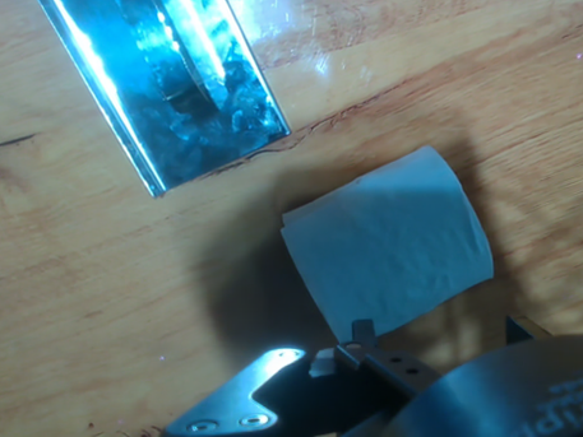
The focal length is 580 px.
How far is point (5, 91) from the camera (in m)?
0.37
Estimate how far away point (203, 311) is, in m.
0.42
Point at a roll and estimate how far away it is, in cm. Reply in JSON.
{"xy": [387, 259], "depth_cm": 33.6}
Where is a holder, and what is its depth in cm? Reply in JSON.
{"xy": [161, 82], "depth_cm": 37.5}
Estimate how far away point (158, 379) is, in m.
0.42
